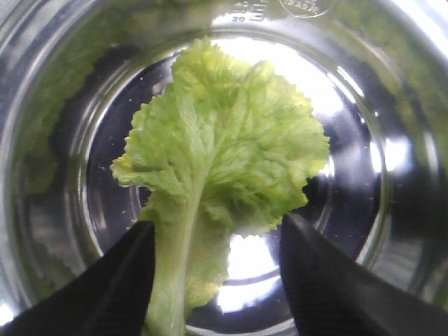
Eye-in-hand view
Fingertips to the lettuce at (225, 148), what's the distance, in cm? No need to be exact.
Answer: 9
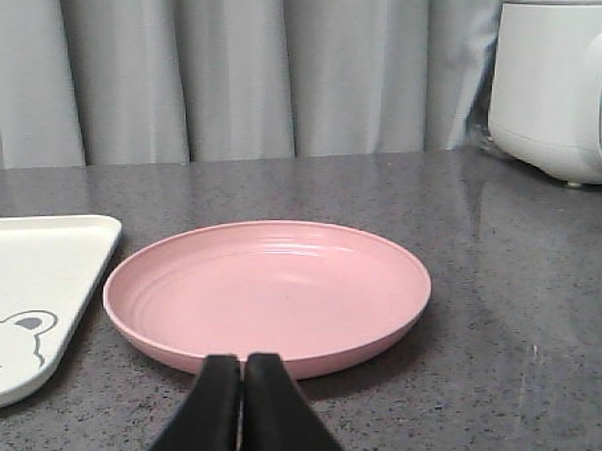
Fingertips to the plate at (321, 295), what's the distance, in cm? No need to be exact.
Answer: 31
